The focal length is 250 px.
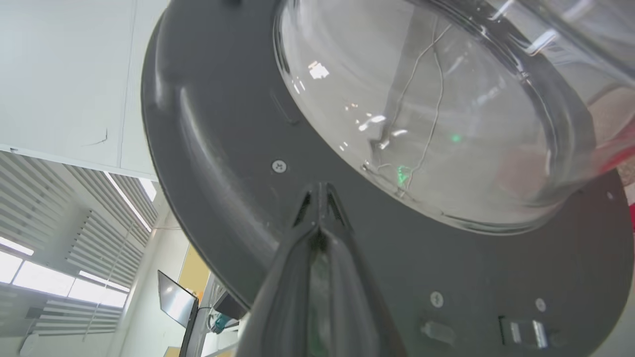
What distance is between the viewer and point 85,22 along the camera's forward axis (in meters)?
0.888

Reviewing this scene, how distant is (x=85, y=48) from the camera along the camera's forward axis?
901 millimetres

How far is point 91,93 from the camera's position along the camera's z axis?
92.8 cm

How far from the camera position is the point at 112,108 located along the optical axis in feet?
3.124

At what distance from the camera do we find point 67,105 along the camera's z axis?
0.912m

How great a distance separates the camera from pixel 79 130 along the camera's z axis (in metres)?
0.932

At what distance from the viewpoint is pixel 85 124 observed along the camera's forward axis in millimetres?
936

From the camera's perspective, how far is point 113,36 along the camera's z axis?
91.6cm
